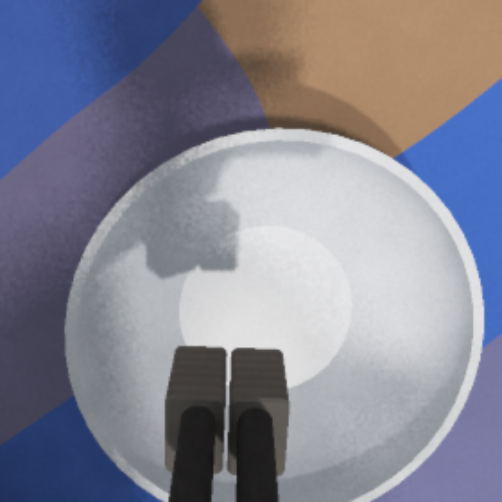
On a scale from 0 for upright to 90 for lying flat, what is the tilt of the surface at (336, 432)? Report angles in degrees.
52

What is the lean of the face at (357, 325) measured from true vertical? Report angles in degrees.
64

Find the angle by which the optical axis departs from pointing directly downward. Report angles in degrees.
14

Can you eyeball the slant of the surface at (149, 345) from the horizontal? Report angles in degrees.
32

